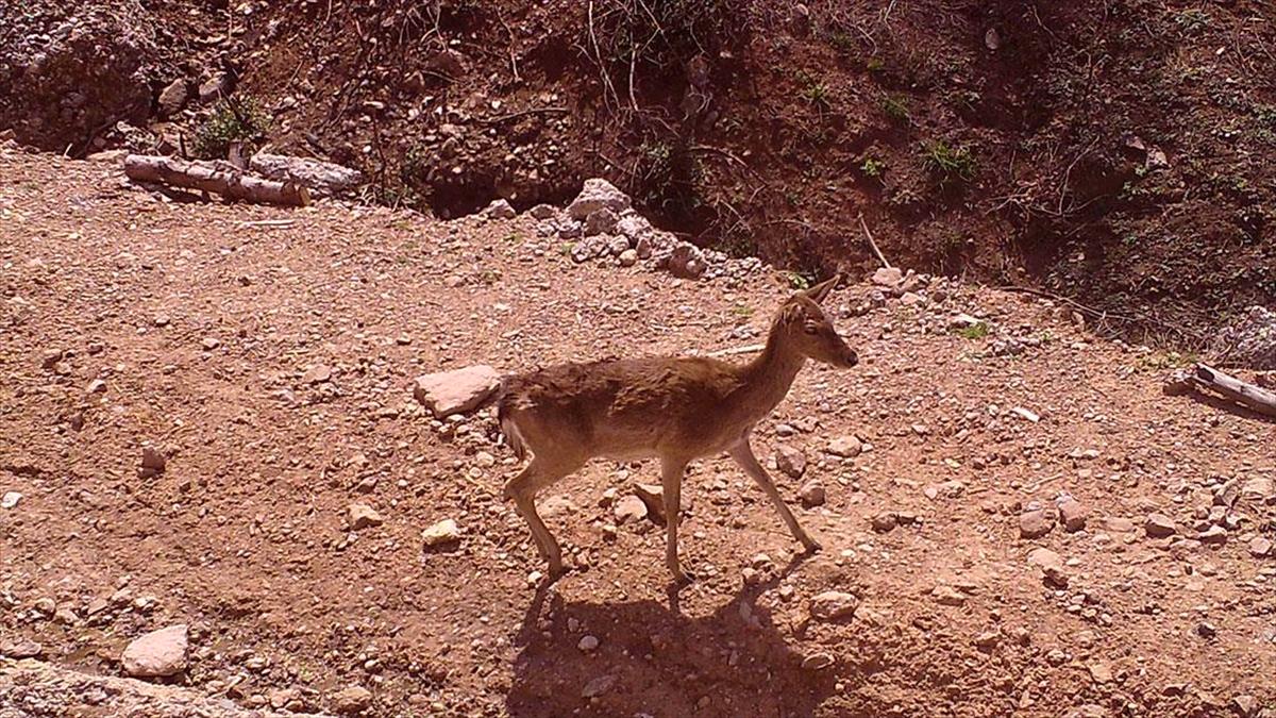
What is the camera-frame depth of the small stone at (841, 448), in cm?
706.6
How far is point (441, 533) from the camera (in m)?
6.39
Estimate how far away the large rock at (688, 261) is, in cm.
898.4
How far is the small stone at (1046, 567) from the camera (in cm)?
610.9
